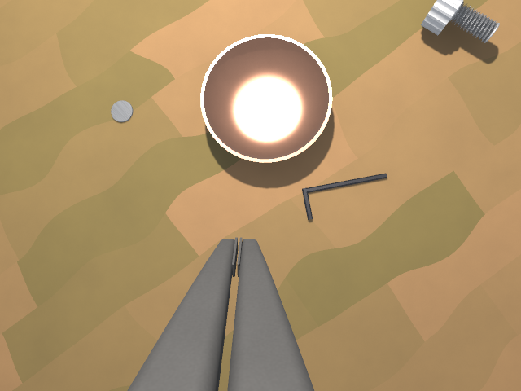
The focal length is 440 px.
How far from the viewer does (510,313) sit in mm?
386

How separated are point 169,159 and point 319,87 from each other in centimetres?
15.7

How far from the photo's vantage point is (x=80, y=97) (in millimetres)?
426

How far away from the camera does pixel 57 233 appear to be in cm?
41.3

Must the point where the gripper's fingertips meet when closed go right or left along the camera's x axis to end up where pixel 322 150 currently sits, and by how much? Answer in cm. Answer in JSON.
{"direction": "right", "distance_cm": 6.6}

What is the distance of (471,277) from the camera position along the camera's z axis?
1.282ft

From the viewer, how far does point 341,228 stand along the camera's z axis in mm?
401

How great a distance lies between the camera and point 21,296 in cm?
40.8

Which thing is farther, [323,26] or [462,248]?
[323,26]

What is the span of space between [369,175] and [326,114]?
2.81 inches

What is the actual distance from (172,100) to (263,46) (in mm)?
101

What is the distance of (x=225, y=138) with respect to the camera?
0.396m

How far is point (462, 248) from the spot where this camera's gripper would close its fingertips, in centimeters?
30.4

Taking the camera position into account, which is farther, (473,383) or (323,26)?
(323,26)

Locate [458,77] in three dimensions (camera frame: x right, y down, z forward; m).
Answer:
(0.187, -0.111, 0.410)

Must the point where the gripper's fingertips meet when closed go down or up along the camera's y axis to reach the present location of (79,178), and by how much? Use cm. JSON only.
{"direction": "up", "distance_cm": 3.3}

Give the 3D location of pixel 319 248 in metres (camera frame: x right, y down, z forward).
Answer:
(0.053, 0.048, 0.400)

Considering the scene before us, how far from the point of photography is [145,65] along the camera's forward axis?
0.426 metres

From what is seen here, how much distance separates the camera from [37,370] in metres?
0.400

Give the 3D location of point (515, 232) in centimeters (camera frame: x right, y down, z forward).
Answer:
(23.1, 3.3, 39.3)

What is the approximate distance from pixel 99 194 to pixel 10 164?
0.094m

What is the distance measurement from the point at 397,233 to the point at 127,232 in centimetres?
25.1

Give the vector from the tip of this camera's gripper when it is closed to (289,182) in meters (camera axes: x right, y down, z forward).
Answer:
(0.035, -0.030, 0.249)

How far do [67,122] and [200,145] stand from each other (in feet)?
0.433
